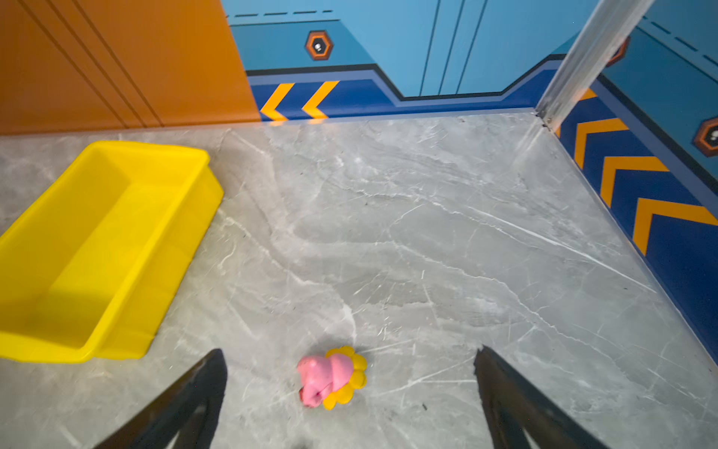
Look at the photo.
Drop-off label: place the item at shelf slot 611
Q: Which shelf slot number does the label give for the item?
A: The label gives shelf slot 611.
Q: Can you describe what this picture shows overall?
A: A gripper's two dark fingers reach in from the bottom edge over a grey, marble-patterned surface. A small pink and yellow toy lies between them, and an empty yellow bin sits on the left. Blue and orange panels with chevron markings stand along the back and right side.
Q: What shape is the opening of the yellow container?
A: It is roughly rectangular with rounded corners.
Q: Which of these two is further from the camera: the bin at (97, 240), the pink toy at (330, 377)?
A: The bin
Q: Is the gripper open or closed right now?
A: It is open.
